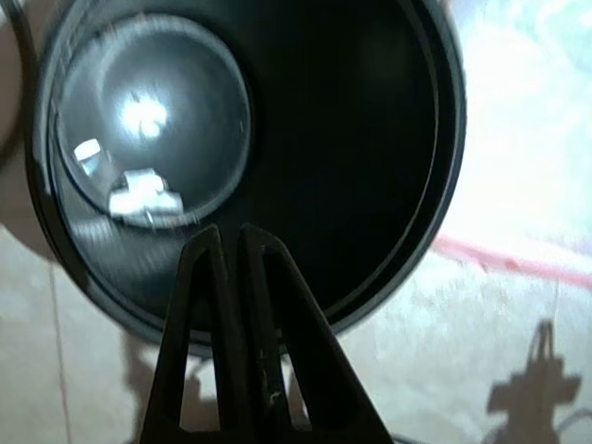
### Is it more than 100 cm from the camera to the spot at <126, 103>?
no

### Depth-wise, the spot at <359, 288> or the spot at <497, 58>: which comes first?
the spot at <359, 288>

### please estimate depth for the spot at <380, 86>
roughly 44.1 cm

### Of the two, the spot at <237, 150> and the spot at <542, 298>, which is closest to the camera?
the spot at <237, 150>

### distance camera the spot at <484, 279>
roughly 80.1 cm

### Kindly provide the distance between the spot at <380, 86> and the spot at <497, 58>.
roughly 26.6 cm

